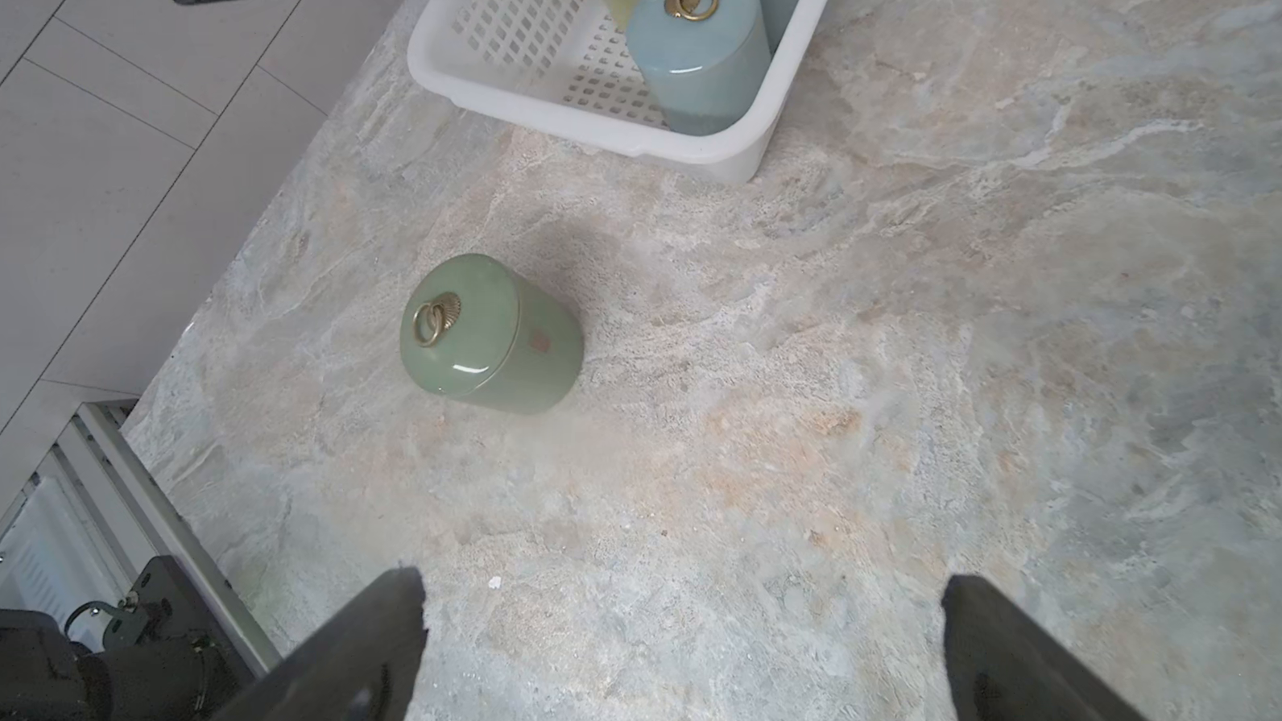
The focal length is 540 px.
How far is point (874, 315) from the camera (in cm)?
32.6
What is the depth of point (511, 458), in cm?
37.6
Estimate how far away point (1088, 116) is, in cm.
32.3
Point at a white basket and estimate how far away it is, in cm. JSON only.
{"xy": [518, 44], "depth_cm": 44.2}
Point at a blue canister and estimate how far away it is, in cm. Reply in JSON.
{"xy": [700, 54], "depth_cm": 31.0}
